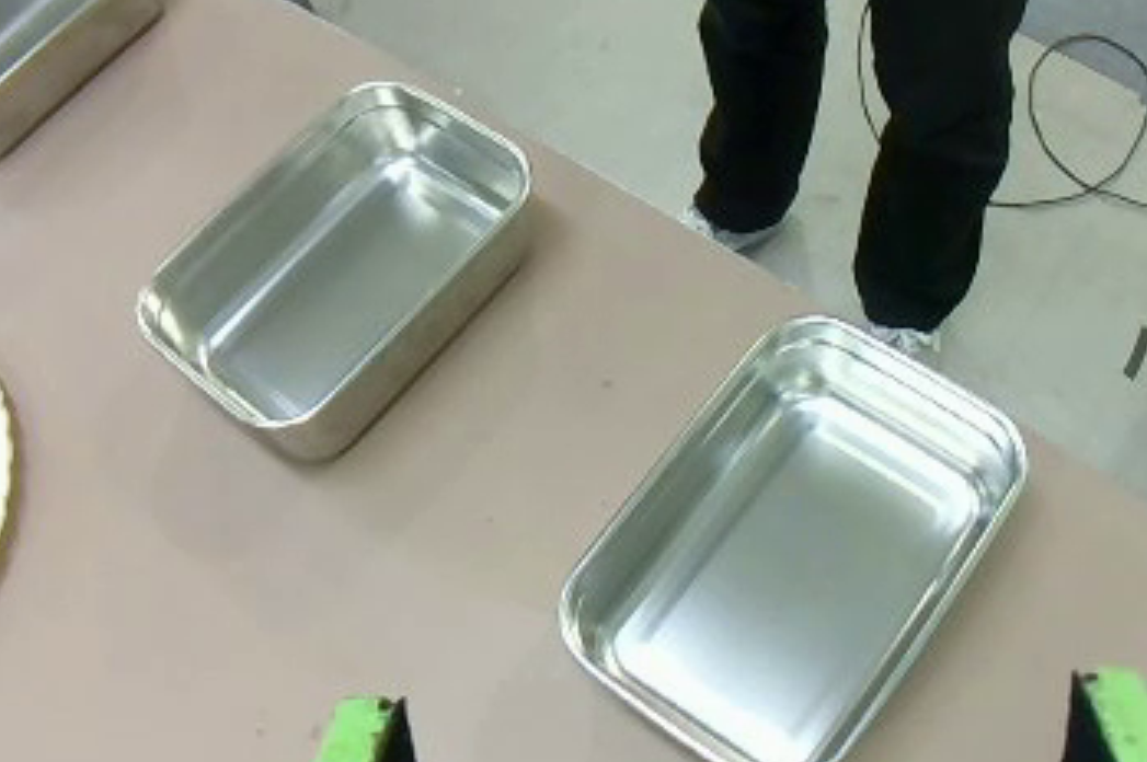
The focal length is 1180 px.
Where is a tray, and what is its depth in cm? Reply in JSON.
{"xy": [777, 576], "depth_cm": 51.5}
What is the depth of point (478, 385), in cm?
56.4
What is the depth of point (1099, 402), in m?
1.543
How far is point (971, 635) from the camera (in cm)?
49.5
